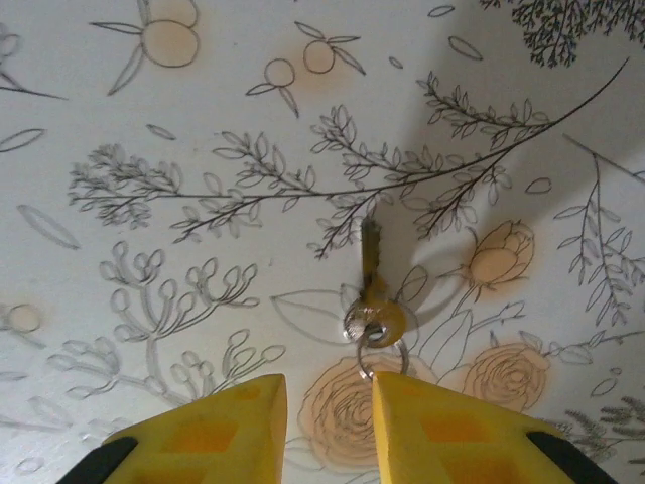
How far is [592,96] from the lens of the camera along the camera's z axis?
9.5 centimetres

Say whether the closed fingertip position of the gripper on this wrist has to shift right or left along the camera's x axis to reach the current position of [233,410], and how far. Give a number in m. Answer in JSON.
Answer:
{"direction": "left", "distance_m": 0.018}

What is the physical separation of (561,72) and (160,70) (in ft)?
0.299

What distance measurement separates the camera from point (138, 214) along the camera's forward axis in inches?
3.45

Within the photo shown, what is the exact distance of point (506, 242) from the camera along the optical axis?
0.103 meters

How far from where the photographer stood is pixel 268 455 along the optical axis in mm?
70

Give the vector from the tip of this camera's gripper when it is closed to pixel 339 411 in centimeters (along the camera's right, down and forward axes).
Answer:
(0.3, 1.2, 1.6)

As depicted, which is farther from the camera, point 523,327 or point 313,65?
point 523,327

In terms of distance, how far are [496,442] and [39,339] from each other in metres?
0.100

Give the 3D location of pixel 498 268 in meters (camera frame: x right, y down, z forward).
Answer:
(0.046, 0.007, 0.104)

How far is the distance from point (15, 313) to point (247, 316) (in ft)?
0.173

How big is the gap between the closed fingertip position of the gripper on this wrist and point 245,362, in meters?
0.024

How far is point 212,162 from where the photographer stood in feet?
0.285

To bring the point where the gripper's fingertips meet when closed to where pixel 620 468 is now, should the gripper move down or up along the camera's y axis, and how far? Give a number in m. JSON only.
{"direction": "down", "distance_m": 0.041}

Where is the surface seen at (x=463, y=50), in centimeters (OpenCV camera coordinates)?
(3.1, -4.3, 8.8)

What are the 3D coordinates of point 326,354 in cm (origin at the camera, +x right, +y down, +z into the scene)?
(0.0, 3.0, 10.4)

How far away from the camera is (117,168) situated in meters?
0.085

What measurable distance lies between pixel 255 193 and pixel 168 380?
0.053 meters

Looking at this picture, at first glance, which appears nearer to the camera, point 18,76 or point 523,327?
point 18,76

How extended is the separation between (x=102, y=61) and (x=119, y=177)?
24mm

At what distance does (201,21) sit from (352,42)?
32 millimetres

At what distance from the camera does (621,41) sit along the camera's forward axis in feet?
0.304

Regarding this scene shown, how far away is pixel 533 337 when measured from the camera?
11.2 cm

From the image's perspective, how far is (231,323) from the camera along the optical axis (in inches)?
3.85
